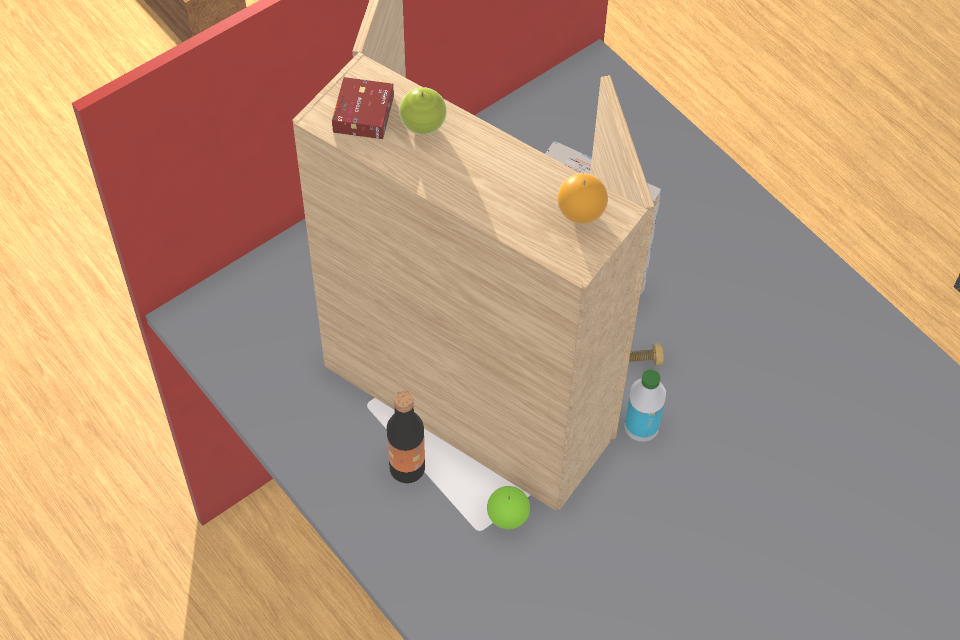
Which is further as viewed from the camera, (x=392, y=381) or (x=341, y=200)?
(x=392, y=381)

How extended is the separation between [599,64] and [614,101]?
0.934 metres

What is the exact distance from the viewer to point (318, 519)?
2721 mm

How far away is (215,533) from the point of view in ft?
11.919

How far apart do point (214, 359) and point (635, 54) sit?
191.4 centimetres

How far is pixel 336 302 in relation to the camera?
266.1 centimetres

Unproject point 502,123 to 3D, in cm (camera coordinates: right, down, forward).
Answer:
(4.3, -37.8, 317.7)

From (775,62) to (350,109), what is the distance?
233.5 cm

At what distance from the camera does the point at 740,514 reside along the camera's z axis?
107.68 inches

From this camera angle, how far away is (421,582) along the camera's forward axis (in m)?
2.663

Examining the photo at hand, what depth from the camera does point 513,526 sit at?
105.57 inches

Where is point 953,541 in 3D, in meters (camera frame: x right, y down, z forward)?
(0.777, 0.363, 2.713)

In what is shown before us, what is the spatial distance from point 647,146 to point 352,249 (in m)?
0.864

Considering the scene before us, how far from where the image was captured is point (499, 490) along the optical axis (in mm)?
2689

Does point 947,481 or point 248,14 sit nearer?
point 248,14

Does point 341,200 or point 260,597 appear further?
point 260,597

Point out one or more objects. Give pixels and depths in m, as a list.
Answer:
- bottle (645, 407): 2.710 m

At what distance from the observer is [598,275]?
7.217ft
